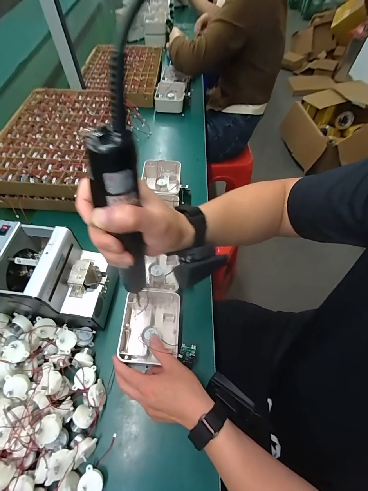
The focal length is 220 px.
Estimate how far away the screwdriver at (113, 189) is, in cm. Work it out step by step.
Edge pixels: (109, 127), (129, 292)
Actual size across the line of sight ≈ 17.5 cm
Size in the image = √((129 − 109)² + (292 − 127)²) = 166 px
Depth = focal length × actual size ÷ size in the image = 220 × 17.5 ÷ 166 = 23.2 cm
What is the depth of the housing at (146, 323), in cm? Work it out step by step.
Edge pixels: (149, 289), (149, 365)
Actual size across the line of sight ≈ 13.8 cm
Size in the image = 365 − 289 = 76 px
Depth = focal length × actual size ÷ size in the image = 220 × 13.8 ÷ 76 = 39.9 cm
